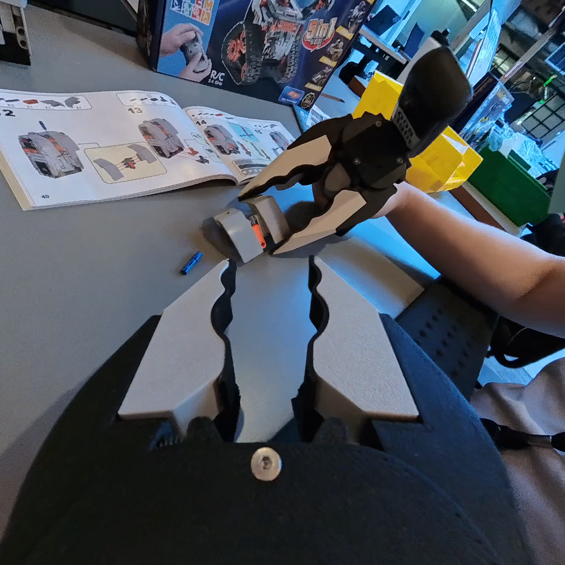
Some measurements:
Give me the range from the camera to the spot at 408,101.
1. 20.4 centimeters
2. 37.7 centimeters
1
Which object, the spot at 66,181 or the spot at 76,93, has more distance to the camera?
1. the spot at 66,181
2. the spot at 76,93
2
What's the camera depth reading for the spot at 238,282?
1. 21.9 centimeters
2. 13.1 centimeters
1
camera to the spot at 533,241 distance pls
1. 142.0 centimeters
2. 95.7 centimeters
2
